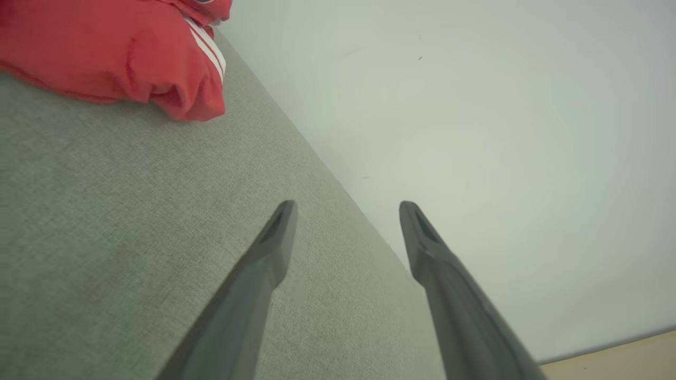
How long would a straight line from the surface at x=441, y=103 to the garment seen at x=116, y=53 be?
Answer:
Around 0.583 m, point to point.
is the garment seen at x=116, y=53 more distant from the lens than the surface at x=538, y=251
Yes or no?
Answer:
No
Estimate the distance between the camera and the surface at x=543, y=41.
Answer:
The depth is 0.498 m.
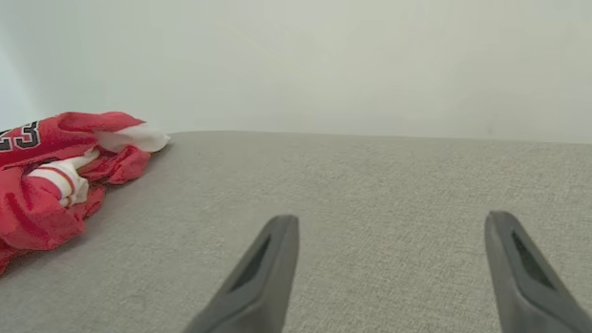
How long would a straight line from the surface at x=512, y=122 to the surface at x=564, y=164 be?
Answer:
Around 0.240 m, point to point.
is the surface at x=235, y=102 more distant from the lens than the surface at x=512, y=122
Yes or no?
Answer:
Yes
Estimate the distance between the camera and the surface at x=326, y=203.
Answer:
The depth is 0.342 m.
